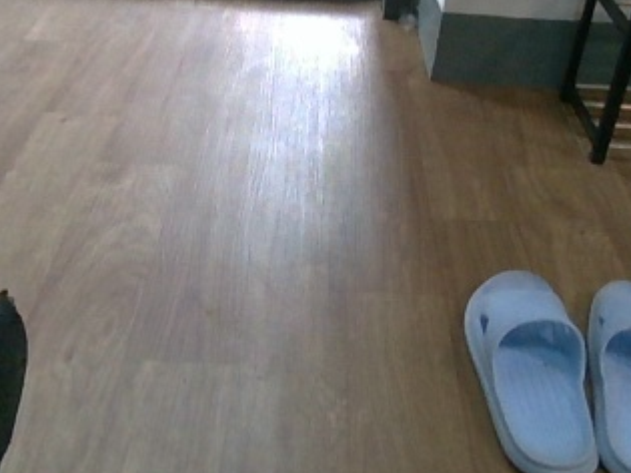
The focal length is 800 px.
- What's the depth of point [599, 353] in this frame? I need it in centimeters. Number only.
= 77.2
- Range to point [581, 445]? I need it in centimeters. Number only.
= 69.5
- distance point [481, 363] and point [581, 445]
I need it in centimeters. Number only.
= 11.3
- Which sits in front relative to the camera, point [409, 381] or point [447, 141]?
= point [409, 381]
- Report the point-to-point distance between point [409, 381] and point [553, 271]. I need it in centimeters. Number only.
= 23.6
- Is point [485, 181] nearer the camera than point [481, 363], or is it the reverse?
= point [481, 363]
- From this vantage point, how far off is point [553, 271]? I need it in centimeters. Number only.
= 89.3
